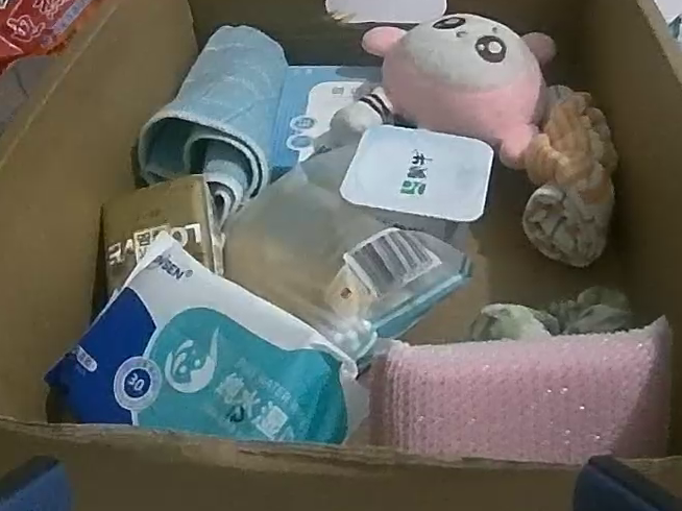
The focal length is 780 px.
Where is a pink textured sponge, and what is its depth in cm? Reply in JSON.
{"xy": [525, 396], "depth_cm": 24.1}
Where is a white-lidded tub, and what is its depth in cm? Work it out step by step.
Location: (417, 183)
Endpoints: (349, 165), (488, 191)
Apparent size = sqrt((488 - 349)**2 + (191 - 165)**2) = 141 px
Real size ~ 6.2 cm
Depth = focal length * real size / apparent size = 780 * 6.2 / 141 = 34.3 cm
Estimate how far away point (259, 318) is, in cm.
28.4
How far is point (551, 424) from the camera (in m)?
0.24
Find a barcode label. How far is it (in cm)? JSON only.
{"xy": [393, 262], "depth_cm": 31.5}
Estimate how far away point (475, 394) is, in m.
0.24
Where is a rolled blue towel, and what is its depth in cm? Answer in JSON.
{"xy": [212, 115], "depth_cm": 38.8}
